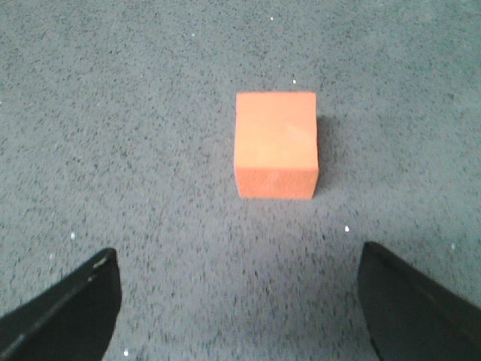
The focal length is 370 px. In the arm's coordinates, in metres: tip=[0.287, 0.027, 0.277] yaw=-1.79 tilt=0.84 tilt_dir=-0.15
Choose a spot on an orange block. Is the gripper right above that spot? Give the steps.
Orange block: at (276, 165)
Spot straight below the gripper: (266, 326)
Gap right in the picture ~ 0.014 m
Gap up in the picture ~ 0.094 m
Picture right, in the arm's axes = (cos(yaw), sin(yaw)) = (cos(-1.79), sin(-1.79)) = (-0.217, -0.976)
Picture up, in the arm's axes = (-sin(yaw), cos(yaw)) = (0.976, -0.217)
Move = gap right * picture right + gap up * picture up = 0.014 * (-0.217, -0.976) + 0.094 * (0.976, -0.217) = (0.089, -0.034) m
Goal = tip + move = (0.287, 0.027) + (0.089, -0.034) = (0.376, -0.007) m
Length of the move = sqrt(0.089**2 + (-0.034)**2) = 0.095 m
Lined up (within 0.02 m)? 0.095 >= 0.02, so no
